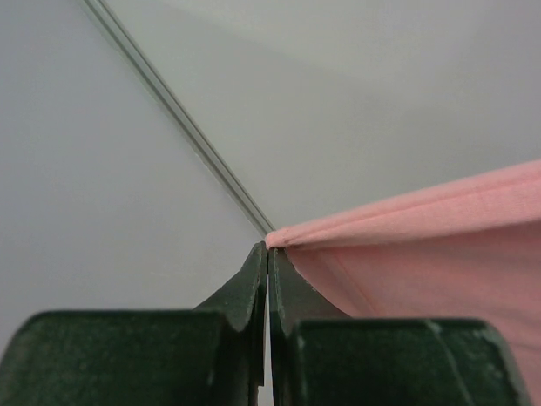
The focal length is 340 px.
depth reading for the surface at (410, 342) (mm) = 32
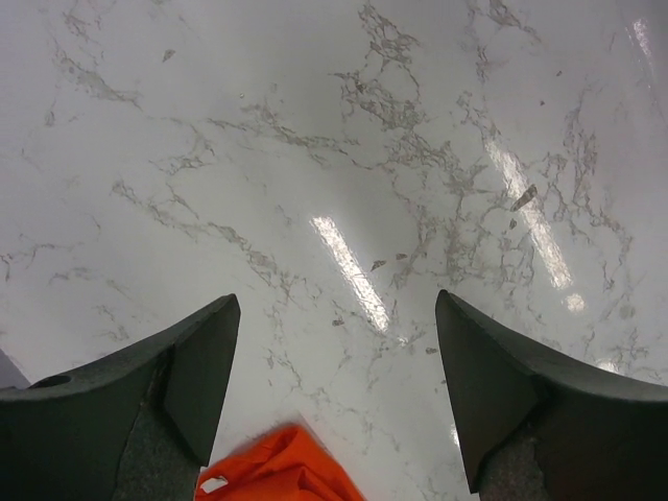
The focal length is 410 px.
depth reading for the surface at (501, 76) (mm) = 298
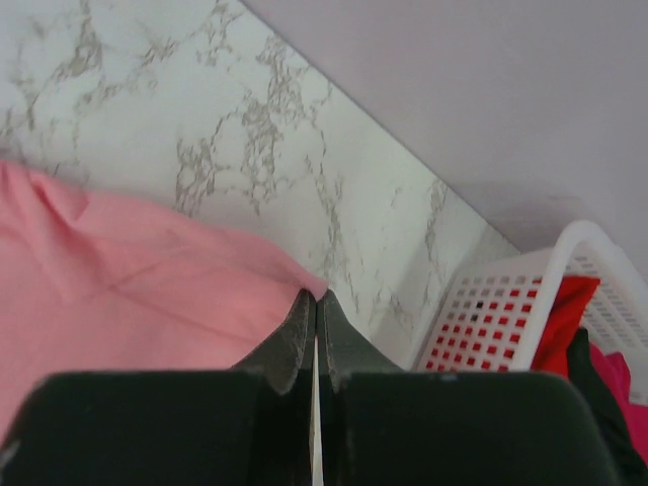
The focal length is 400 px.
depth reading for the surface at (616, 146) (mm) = 217
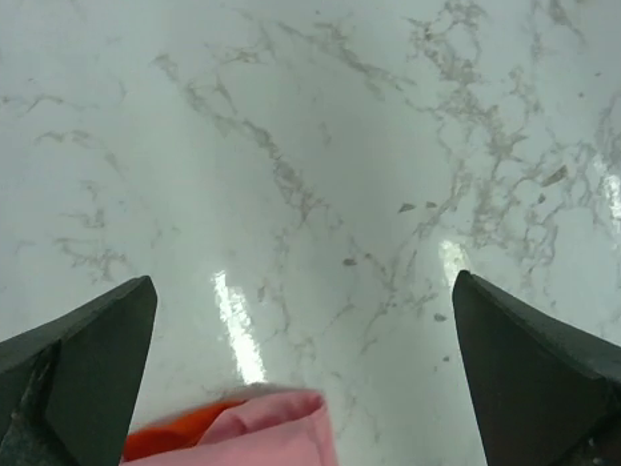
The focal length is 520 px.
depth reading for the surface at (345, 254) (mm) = 413
